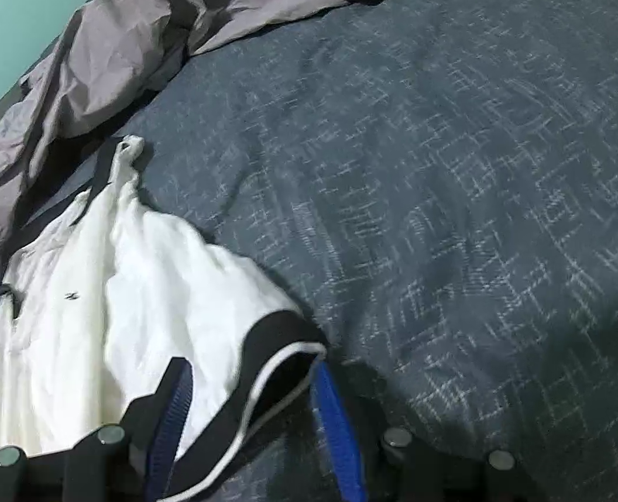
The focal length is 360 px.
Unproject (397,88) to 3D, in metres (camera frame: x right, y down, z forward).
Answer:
(0.053, -0.093, 0.189)

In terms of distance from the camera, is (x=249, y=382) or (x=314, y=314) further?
(x=314, y=314)

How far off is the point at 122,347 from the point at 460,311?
16.4 cm

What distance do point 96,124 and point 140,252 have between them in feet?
0.986

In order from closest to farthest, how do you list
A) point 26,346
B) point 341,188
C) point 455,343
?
point 455,343 < point 341,188 < point 26,346

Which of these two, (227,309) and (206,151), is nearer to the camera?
(227,309)

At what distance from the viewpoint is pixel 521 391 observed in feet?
0.311

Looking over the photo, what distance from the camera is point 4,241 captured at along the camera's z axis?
42.9 cm

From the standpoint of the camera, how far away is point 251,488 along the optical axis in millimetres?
116

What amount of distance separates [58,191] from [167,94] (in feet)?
0.692

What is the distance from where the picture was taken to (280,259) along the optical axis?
16.1 centimetres

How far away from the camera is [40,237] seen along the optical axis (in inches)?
13.44

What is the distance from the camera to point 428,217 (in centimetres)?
14.4

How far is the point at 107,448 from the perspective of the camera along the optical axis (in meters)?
0.061

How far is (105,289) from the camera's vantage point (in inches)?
8.08

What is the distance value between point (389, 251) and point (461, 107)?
0.290 feet

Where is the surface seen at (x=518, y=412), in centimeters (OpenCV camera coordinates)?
(6.8, 4.8, 9.2)

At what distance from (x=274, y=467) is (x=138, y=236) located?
0.167 metres

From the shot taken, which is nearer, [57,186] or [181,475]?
[181,475]

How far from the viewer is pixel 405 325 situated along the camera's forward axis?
12.8 cm

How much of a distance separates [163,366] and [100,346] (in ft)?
0.194

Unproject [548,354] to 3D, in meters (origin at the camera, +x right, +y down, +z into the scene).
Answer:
(0.080, 0.031, 0.096)

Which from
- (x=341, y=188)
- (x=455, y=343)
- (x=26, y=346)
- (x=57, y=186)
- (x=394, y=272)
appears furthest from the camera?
(x=57, y=186)
